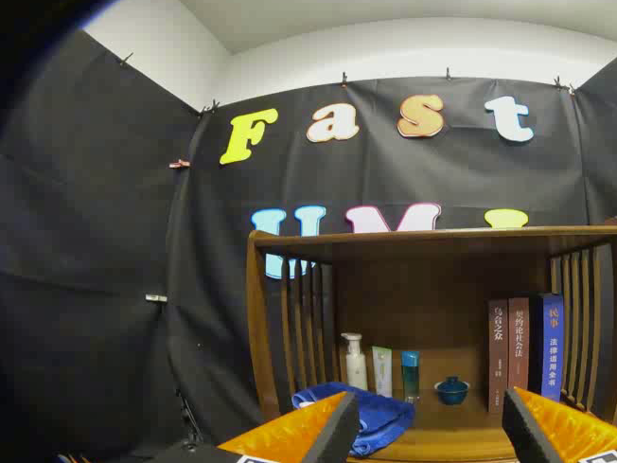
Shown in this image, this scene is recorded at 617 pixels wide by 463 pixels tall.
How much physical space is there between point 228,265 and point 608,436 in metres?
1.359

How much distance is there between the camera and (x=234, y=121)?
5.281 ft

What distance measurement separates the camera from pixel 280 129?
150.5cm

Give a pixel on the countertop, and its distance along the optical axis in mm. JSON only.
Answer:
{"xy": [442, 442], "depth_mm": 356}

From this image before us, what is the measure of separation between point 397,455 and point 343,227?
0.967 metres

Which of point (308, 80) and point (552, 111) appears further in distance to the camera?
point (308, 80)

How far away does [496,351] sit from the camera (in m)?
0.443

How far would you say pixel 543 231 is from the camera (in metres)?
0.317

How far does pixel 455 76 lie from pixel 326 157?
2.936 ft

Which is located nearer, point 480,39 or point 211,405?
point 211,405

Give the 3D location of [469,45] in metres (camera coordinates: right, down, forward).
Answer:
(0.824, -1.398, 1.436)

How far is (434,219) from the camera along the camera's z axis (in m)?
1.099

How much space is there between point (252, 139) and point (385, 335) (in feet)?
4.157

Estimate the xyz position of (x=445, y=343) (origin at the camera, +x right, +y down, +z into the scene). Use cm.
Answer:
(30.7, 30.3, 63.0)

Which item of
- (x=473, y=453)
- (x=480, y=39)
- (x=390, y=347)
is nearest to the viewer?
(x=473, y=453)

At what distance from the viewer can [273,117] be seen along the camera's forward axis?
5.082 ft

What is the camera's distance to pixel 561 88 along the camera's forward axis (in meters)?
1.092

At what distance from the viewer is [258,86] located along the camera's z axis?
1.788m
